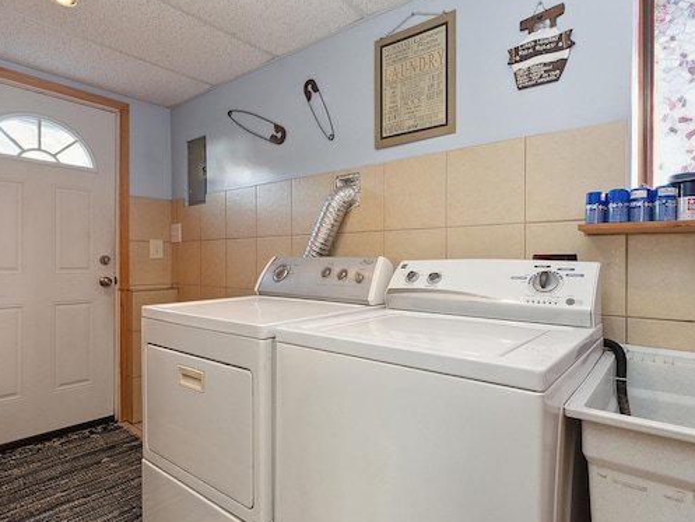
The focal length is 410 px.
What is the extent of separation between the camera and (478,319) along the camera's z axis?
4.03 ft

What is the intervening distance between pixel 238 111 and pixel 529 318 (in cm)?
217

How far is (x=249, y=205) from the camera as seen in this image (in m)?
2.53

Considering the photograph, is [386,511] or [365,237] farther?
[365,237]

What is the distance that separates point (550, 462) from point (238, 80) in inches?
103

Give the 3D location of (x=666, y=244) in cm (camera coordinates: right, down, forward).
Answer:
(96, -5, 116)

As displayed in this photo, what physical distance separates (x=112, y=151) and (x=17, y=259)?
0.89 m

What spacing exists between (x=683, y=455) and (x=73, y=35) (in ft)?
9.39

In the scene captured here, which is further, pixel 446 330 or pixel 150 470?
pixel 150 470

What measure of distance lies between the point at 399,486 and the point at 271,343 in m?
0.48

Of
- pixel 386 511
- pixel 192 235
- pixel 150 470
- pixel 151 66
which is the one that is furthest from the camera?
pixel 192 235

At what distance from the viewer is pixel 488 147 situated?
1516 millimetres

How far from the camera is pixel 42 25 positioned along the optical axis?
207 cm

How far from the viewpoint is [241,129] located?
2.58 meters

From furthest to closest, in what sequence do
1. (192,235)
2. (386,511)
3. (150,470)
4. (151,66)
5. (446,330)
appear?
1. (192,235)
2. (151,66)
3. (150,470)
4. (446,330)
5. (386,511)

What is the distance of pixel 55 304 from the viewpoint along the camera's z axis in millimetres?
2665

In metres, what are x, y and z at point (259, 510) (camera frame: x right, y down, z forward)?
(-0.23, 0.67, 1.13)

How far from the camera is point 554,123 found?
136 cm

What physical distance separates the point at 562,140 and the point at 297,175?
1353 mm

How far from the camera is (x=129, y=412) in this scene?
2899 millimetres

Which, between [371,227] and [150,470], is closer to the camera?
[150,470]

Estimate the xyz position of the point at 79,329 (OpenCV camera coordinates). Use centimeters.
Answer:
(-173, 44, 276)

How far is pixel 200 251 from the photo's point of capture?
2.89 metres
